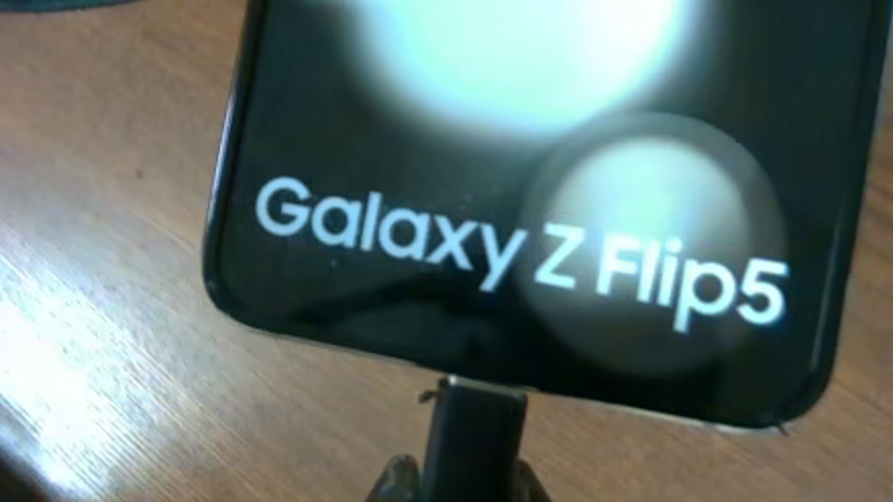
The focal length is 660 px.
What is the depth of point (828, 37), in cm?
6.8
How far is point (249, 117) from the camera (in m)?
0.074
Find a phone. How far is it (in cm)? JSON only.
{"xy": [553, 115], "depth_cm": 7.0}
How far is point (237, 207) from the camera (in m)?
0.074
